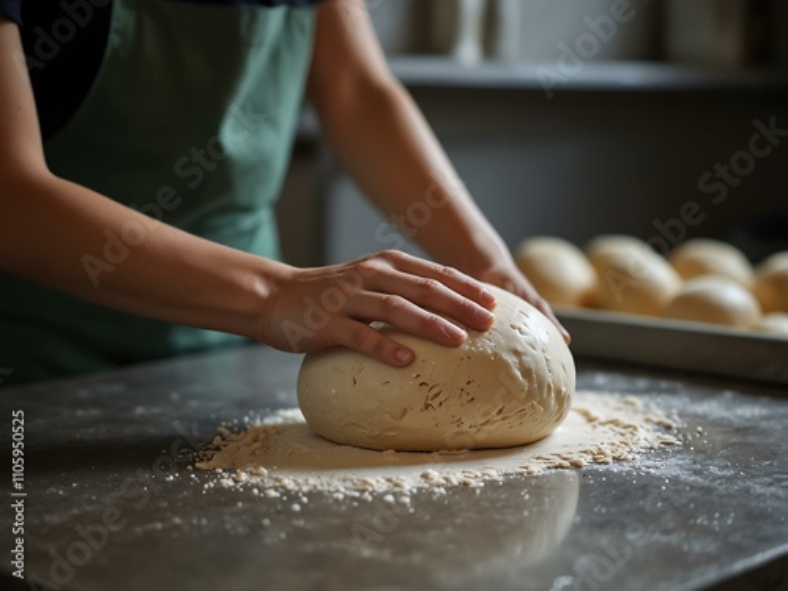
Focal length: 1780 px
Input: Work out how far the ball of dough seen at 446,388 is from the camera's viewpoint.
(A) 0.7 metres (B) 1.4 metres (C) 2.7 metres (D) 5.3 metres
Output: (B)
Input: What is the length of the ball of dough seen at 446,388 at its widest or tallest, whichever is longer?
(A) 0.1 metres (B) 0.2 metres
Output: (B)
